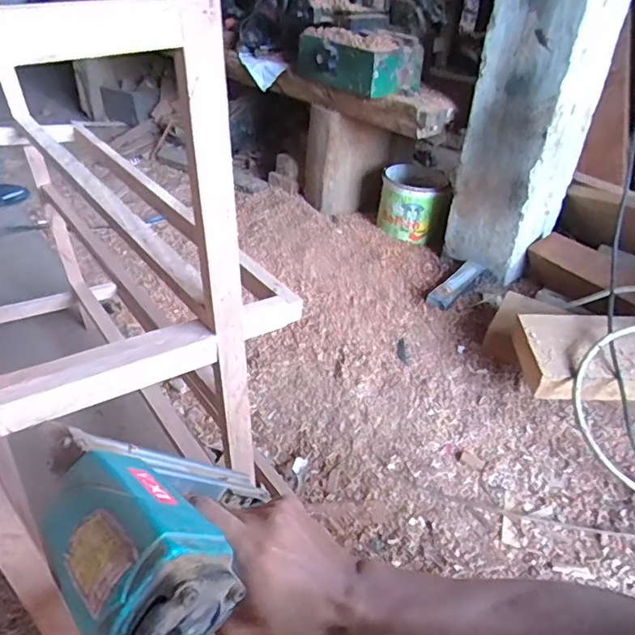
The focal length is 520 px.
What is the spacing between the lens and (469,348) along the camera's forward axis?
108.0cm

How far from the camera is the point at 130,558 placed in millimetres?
234

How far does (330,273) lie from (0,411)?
3.205 feet

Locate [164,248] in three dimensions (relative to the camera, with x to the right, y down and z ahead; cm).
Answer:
(-14.6, -6.6, 49.9)

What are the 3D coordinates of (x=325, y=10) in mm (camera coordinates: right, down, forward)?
(17, -680, 1159)

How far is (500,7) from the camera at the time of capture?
101.0 cm

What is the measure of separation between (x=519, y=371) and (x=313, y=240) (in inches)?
24.36

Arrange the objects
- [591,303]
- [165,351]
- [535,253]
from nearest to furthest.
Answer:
[165,351] → [591,303] → [535,253]

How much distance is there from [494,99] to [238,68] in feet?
2.390

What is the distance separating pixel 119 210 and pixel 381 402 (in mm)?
609

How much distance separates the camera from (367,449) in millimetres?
895

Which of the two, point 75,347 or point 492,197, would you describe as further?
point 492,197

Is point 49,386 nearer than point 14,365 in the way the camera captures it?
Yes

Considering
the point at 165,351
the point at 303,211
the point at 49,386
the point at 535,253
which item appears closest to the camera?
the point at 49,386

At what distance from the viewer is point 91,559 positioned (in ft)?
0.799

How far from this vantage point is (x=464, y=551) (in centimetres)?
75.3

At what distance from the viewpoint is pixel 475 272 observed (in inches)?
48.74

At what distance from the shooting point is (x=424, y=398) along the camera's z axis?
989mm

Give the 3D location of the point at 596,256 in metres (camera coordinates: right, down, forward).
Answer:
(0.620, -0.136, 1.161)

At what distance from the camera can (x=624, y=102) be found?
1217 millimetres

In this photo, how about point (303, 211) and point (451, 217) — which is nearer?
point (451, 217)

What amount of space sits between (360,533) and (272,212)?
3.136 feet

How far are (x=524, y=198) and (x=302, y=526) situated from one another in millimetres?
1000
